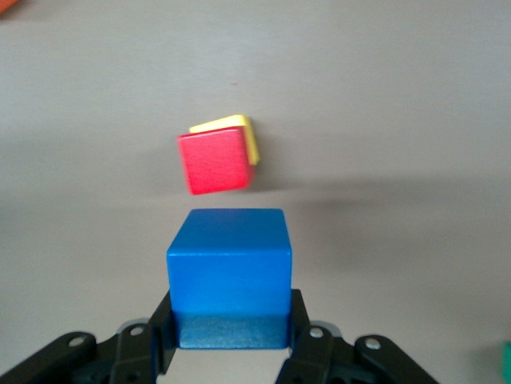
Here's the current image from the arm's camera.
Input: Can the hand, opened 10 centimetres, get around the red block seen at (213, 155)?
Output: Yes.
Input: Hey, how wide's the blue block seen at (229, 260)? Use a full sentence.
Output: The blue block seen at (229, 260) has a width of 5.2 centimetres.
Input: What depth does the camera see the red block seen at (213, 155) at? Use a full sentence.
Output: From the look of it, the red block seen at (213, 155) is 23.6 centimetres from the camera.
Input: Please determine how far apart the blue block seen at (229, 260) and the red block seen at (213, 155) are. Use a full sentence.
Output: In the real scene, the blue block seen at (229, 260) and the red block seen at (213, 155) are separated by 12.3 centimetres, point to point.
